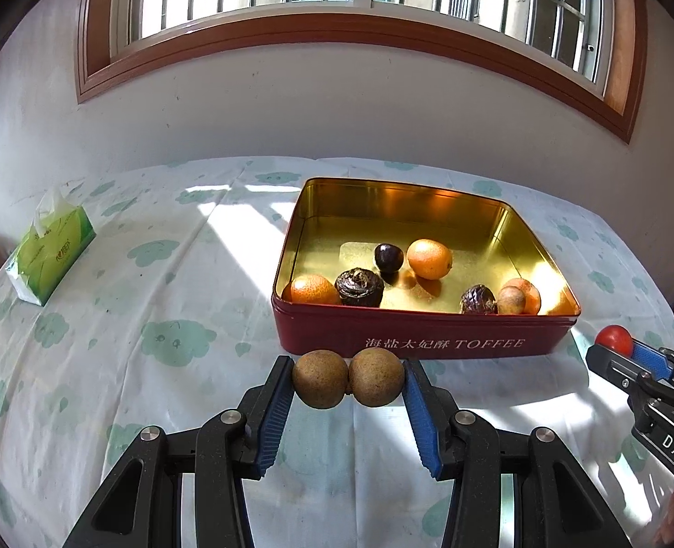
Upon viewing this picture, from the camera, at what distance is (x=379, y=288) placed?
0.678ft

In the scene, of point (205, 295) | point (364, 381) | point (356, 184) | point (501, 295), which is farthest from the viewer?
point (356, 184)

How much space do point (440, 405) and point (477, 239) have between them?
277mm

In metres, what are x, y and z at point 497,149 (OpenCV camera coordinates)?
(0.362, -0.292, 0.523)

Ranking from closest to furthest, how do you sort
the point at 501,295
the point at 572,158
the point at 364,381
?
1. the point at 364,381
2. the point at 501,295
3. the point at 572,158

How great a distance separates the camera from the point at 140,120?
50.1 centimetres

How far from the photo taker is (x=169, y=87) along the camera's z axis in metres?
0.46

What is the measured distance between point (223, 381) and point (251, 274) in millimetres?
104

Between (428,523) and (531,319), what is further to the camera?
(531,319)

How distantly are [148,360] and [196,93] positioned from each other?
0.58m

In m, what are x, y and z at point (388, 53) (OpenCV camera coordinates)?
(0.095, -0.436, 0.420)

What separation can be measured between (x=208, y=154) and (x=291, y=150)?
0.668 ft

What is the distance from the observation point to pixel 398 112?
1.647 feet

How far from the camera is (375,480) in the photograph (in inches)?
4.96

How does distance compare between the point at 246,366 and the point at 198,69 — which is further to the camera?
the point at 198,69

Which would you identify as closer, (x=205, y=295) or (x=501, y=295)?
(x=501, y=295)

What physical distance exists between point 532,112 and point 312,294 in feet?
2.16

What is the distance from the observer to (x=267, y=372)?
0.577 feet

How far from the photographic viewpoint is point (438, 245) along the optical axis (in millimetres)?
232

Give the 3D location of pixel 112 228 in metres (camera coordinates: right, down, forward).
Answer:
(-0.319, -0.070, 0.301)

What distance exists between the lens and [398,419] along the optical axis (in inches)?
6.07

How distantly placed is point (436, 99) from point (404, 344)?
1.738 feet

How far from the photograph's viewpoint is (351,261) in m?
0.26
